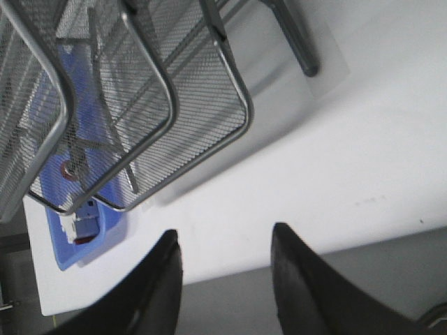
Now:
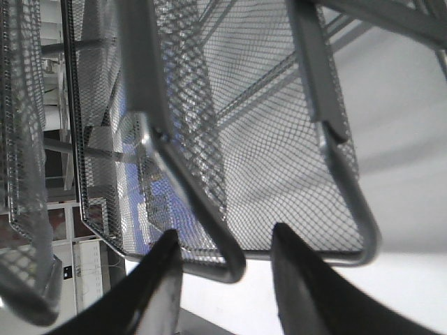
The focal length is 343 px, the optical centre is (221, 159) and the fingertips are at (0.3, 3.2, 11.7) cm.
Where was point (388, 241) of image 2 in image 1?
[263, 139]
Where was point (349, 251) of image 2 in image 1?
[238, 127]
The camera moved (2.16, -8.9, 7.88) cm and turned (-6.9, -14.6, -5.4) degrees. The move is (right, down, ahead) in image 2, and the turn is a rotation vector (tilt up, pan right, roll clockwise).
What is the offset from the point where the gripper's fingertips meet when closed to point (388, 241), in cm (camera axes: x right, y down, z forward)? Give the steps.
Match in image 1: (263, 139)
Lens distortion: small
Without the rotation = (263, 139) rotated by (6.9, 14.6, 5.4) degrees = (362, 103)
Parallax in y = 103 − 241 = -138 px
Pixels from centre = 103 − 159 = -56 px
Depth = (focal length × move down − pixels from centre × move ahead) ÷ parallax = (343 × (-8.9) − (-56) × 7.88) ÷ (-138) = (-3052.7 − (-441.28)) ÷ (-138) = -2611.42 ÷ (-138) = 18.9 cm
Right of the camera ≈ 9.1 cm
Down from the camera ≈ 4.4 cm
From the fingertips = (right, down, depth) − fingertips = (9.1, 4.4, 18.9) − (0.3, 3.2, 11.7) = (8.8, 1.2, 7.2) cm
Between the fingers? no
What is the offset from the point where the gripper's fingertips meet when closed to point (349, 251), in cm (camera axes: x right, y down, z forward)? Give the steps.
Match in image 1: (238, 127)
Lens distortion: small
Without the rotation = (238, 127) rotated by (6.9, 14.6, 5.4) degrees = (335, 88)
Parallax in y = 88 − 251 = -163 px
Pixels from centre = 88 − 159 = -71 px
Depth = (focal length × move down − pixels from centre × move ahead) ÷ parallax = (343 × (-8.9) − (-71) × 7.88) ÷ (-163) = (-3052.7 − (-559.48)) ÷ (-163) = -2493.22 ÷ (-163) = 15.3 cm
Right of the camera = (x − centre x) × depth ÷ focal length = (349 − 221) × 15.3 ÷ 343 = 5.7 cm
Down from the camera = (y − centre y) × depth ÷ focal length = (251 − 159) × 15.3 ÷ 343 = 4.1 cm
From the fingertips = (right, down, depth) − fingertips = (5.7, 4.1, 15.3) − (0.3, 3.2, 11.7) = (5.4, 0.9, 3.6) cm
Between the fingers? no
